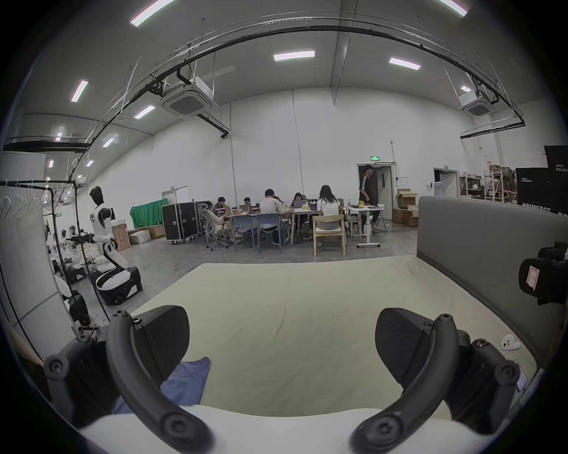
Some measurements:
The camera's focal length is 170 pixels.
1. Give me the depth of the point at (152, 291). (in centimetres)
Estimated at 179.1 centimetres.
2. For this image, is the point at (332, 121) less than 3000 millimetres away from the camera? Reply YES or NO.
NO.
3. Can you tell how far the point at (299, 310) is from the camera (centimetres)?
76.2 centimetres or so.
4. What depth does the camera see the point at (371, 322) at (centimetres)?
The depth is 59.1 centimetres.
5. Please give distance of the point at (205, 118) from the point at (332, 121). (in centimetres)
That's roughly 438.1 centimetres.
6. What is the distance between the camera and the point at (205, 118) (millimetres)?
Approximately 4041 millimetres.
